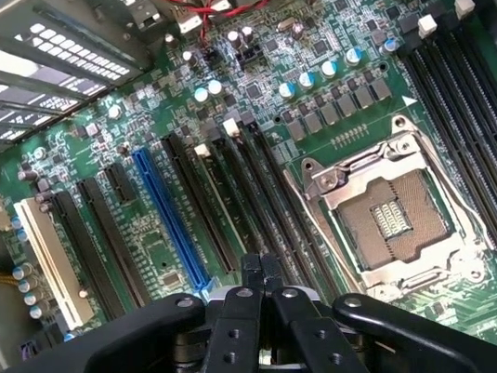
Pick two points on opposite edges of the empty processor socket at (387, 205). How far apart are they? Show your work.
Physical size ≈ 8.3 cm
Edges: (359, 152), (428, 283)
Size in pixels = √((428 − 359)² + (283 − 152)²) = 148 px
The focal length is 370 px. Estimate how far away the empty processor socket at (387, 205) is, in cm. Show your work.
Depth = focal length × physical size ÷ size in pixels = 370 × 8.3 ÷ 148 = 20.8 cm
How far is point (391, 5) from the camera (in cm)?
20.5
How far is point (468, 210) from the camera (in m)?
0.200
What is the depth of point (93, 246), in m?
0.232
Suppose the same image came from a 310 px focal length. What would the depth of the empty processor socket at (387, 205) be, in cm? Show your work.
Depth = focal length × physical size ÷ size in pixels = 310 × 8.3 ÷ 148 = 17.4 cm
